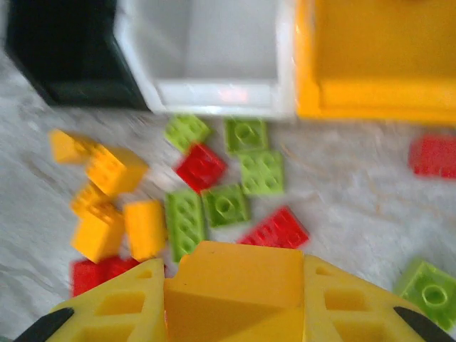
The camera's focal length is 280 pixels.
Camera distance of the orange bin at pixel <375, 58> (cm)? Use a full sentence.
In this image, the depth of the orange bin at pixel <375, 58> is roughly 20.4 cm.

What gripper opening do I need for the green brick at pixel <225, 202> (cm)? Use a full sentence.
The physical width of the green brick at pixel <225, 202> comes out to 3.4 cm.

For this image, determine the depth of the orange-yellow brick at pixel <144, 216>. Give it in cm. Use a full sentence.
In camera coordinates, the orange-yellow brick at pixel <144, 216> has a depth of 23.6 cm.

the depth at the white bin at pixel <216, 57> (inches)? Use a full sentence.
Looking through the camera, the white bin at pixel <216, 57> is about 9.7 in away.

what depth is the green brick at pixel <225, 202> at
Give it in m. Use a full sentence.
The z-distance from the camera to the green brick at pixel <225, 202> is 0.223 m.

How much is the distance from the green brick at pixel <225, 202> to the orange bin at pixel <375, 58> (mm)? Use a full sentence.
The actual distance between the green brick at pixel <225, 202> and the orange bin at pixel <375, 58> is close to 157 mm.

